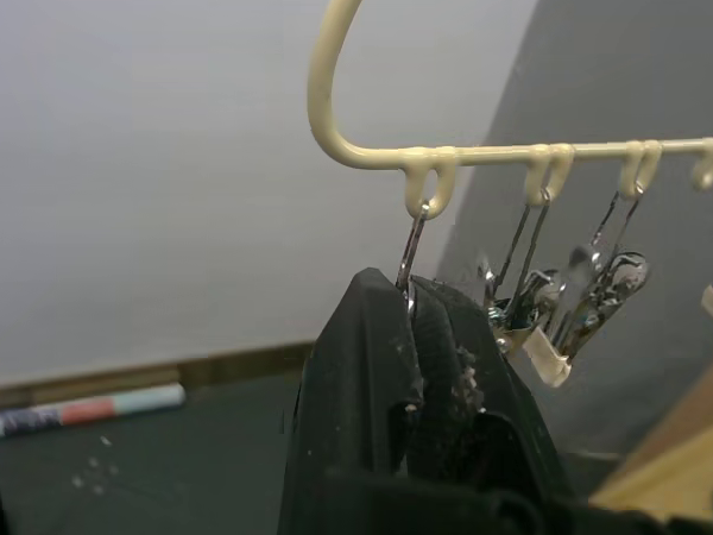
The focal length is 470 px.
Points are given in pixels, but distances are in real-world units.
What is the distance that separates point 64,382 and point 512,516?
102.5 cm

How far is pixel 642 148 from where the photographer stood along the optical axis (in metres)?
0.163

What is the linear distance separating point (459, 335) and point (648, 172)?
142mm

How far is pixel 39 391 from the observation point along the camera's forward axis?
86.9cm

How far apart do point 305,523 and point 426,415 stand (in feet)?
0.077

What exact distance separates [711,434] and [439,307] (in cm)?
43.7

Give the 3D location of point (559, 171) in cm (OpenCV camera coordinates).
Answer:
(6.3, -3.0, 14.4)

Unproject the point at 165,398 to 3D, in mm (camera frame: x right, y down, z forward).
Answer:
(-404, 277, 987)

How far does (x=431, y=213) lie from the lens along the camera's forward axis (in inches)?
4.84

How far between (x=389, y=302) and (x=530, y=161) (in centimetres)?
8.3

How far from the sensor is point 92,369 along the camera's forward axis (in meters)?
0.878

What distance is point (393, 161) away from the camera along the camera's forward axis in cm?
11.1

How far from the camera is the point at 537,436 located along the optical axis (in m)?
0.063

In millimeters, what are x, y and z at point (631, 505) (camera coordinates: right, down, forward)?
(201, 174, 339)

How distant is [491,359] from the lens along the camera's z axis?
72 mm

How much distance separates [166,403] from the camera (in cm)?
99.6

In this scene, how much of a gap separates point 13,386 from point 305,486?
1012mm

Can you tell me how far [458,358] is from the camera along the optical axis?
0.071m

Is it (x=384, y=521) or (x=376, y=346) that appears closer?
(x=384, y=521)
